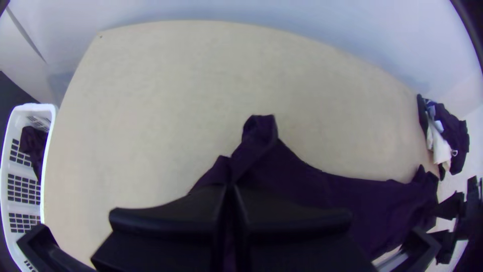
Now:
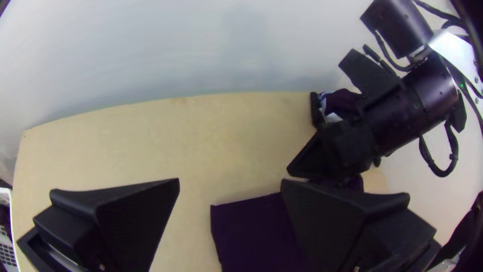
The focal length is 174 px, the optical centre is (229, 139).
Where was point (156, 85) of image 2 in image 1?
[319, 27]
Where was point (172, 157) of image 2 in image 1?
[349, 108]
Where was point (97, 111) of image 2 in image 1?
[246, 25]
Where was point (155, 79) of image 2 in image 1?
[322, 21]
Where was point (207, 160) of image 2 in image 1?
[372, 122]
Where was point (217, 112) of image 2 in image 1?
[371, 79]
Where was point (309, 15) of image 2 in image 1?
out of view
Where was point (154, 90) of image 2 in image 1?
[313, 31]
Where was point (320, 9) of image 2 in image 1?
out of view
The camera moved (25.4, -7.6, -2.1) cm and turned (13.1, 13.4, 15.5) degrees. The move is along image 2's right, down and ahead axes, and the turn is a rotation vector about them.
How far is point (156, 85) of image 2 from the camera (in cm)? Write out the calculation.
Same point in image 1: (319, 27)
Lens distortion: too large to triangulate
Depth ≈ 41.4 cm
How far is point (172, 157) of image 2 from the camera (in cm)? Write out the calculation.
Same point in image 1: (349, 108)
Lens distortion: too large to triangulate
Depth ≈ 33.7 cm
